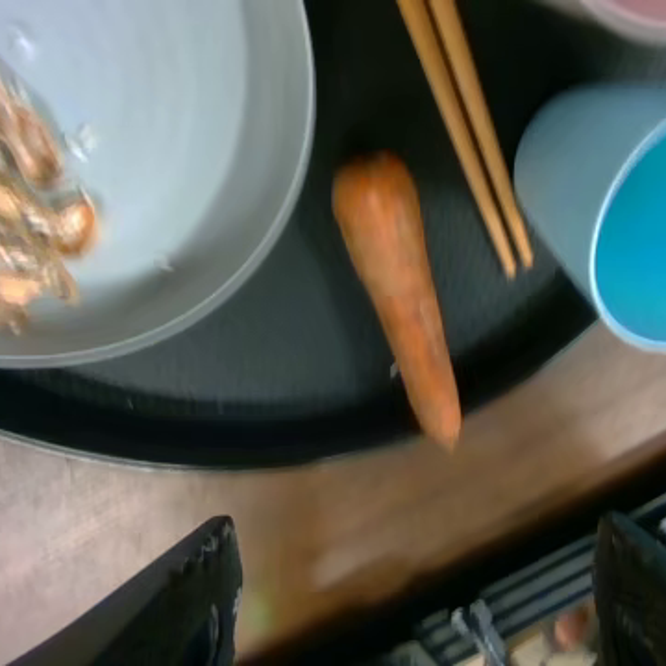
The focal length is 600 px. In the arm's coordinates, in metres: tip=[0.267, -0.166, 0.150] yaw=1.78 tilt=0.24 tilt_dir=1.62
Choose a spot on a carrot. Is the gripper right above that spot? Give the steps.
Carrot: at (376, 200)
Spot straight below the gripper: (324, 233)
Offset right in the picture ≈ 0.016 m
Offset up in the picture ≈ 0.020 m
Picture right, in the arm's axes = (cos(yaw), sin(yaw)) = (cos(1.78), sin(1.78)) = (-0.208, 0.978)
Picture up, in the arm's axes = (-sin(yaw), cos(yaw)) = (-0.978, -0.208)
Move = offset right × picture right + offset up × picture up = 0.016 × (-0.208, 0.978) + 0.020 × (-0.978, -0.208) = (-0.023, 0.011) m
New position = tip + move = (0.267, -0.166) + (-0.023, 0.011) = (0.244, -0.155) m
Length of the move = √((-0.023)² + 0.011²) = 0.025 m
Lined up (within 0.02 m)? 0.025 ≥ 0.02, so no
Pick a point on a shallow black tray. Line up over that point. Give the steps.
Shallow black tray: at (265, 389)
Spot straight below the gripper: (324, 233)
Offset right in the picture ≈ -0.030 m
Offset up in the picture ≈ -0.068 m
Picture right, in the arm's axes = (cos(yaw), sin(yaw)) = (cos(1.78), sin(1.78)) = (-0.208, 0.978)
Picture up, in the arm's axes = (-sin(yaw), cos(yaw)) = (-0.978, -0.208)
Move = offset right × picture right + offset up × picture up = -0.030 × (-0.208, 0.978) + (-0.068) × (-0.978, -0.208) = (0.073, -0.015) m
New position = tip + move = (0.267, -0.166) + (0.073, -0.015) = (0.340, -0.181) m
Length of the move = √(0.073² + (-0.015)²) = 0.075 m
Already lined up (within 0.02 m)? 0.075 ≥ 0.02, so no
